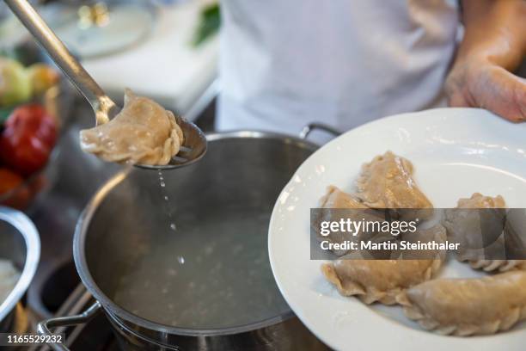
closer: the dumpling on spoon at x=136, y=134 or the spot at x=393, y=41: The dumpling on spoon at x=136, y=134.
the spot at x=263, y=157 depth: 0.883 meters.
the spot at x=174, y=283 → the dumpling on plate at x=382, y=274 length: 0.257 meters.
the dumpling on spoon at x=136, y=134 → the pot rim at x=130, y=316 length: 0.159 meters.
